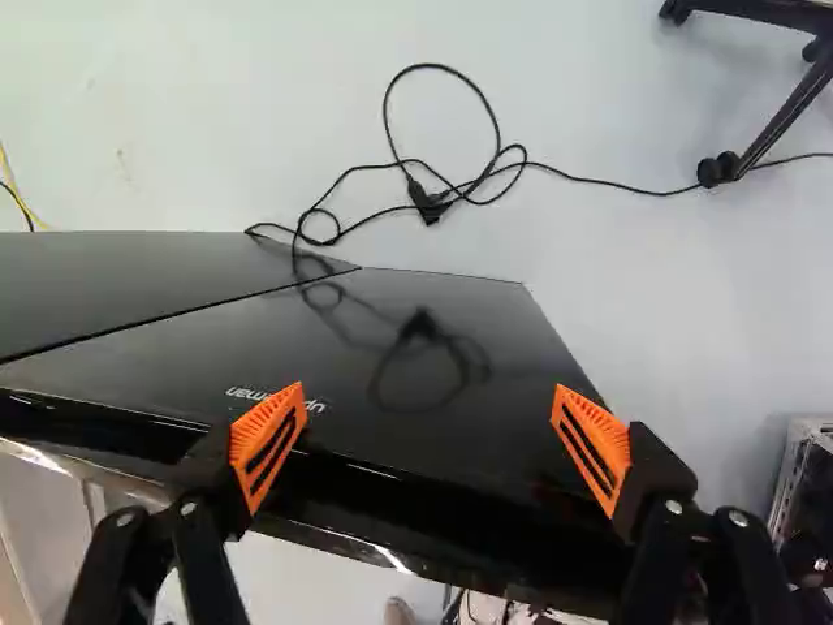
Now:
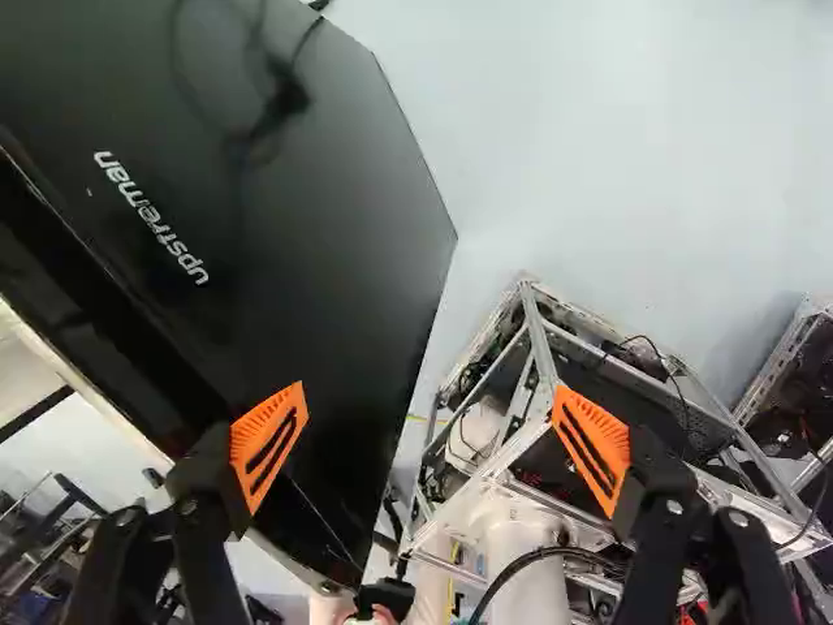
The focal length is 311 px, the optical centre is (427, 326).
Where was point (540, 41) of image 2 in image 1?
[494, 249]
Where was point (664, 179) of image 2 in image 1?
[620, 332]
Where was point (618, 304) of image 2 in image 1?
hidden
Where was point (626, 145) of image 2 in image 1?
[580, 311]
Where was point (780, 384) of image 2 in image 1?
[797, 507]
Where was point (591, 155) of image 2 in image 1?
[553, 321]
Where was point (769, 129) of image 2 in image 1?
[701, 286]
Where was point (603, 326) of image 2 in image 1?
hidden
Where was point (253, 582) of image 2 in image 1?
out of view
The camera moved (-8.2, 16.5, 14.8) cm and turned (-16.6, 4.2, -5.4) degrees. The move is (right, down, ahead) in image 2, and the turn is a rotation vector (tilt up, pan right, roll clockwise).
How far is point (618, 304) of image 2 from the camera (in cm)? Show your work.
In image 1: hidden, so can't triangulate
Depth ~ 89.4 cm
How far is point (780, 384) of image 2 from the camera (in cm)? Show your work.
In image 1: (797, 507)
Lens distortion: too large to triangulate
Depth ~ 83.1 cm
